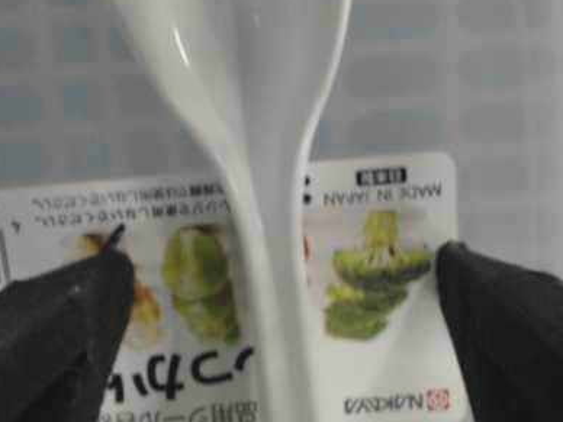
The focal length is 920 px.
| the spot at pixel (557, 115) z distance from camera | 0.17 m |
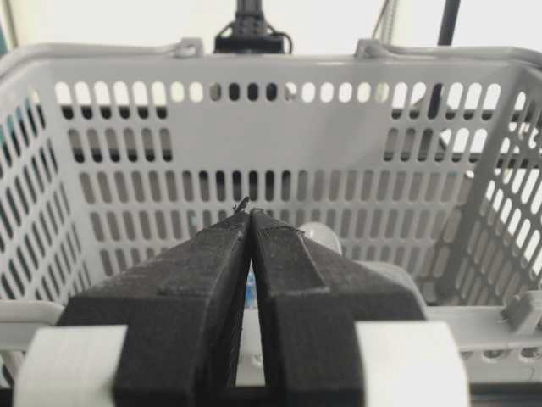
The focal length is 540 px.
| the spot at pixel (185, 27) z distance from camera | 1.07 m |
